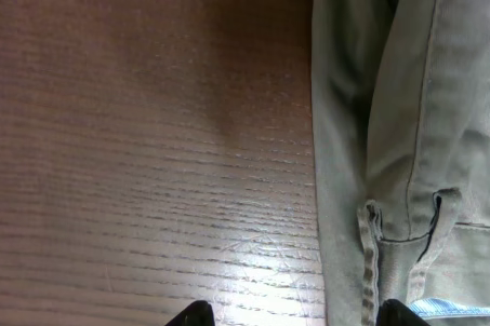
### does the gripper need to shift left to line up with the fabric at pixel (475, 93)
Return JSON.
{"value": false}

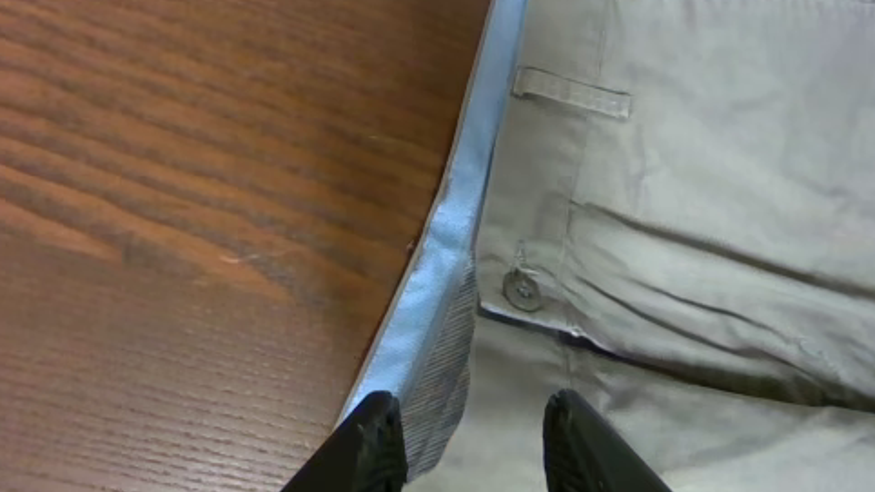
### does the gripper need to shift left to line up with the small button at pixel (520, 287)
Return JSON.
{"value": false}

